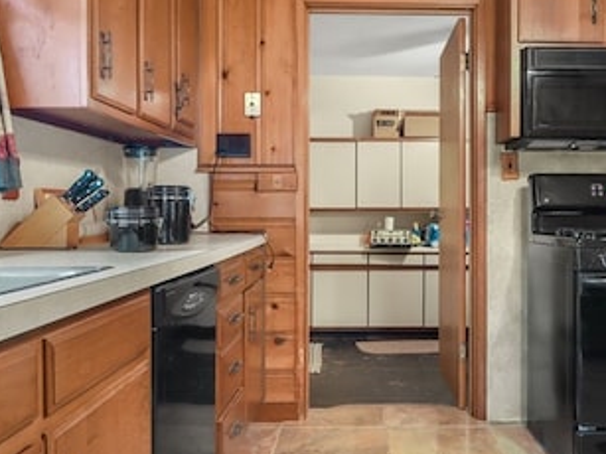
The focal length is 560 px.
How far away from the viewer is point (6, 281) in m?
1.24

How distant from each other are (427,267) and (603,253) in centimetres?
265

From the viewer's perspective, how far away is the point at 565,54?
224 cm

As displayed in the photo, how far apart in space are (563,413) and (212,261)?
1.41 m

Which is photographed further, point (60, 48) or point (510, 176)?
point (510, 176)

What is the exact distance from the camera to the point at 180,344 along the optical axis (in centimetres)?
151

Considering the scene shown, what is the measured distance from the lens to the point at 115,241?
5.52 feet

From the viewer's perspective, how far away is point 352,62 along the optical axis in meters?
4.58

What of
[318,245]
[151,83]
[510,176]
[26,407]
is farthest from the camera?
[318,245]

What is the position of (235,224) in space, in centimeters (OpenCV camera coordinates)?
(-31, -1, 277)

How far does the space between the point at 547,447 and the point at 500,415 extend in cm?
40

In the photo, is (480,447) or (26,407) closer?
(26,407)

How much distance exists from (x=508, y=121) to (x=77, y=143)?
1774 millimetres

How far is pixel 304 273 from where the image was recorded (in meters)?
2.73

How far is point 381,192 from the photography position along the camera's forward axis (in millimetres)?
4643

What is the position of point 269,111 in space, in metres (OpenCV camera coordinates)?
(-0.15, -0.55, 2.73)

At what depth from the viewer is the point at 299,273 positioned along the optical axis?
107 inches

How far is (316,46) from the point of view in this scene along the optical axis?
13.8ft

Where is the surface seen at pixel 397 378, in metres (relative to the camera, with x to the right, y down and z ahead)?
(0.59, 0.92, 3.37)

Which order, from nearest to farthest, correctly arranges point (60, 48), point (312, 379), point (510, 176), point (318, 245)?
point (60, 48)
point (510, 176)
point (312, 379)
point (318, 245)

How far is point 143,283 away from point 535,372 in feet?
6.06

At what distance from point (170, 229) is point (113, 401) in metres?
1.00

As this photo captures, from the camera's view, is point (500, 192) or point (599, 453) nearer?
point (599, 453)
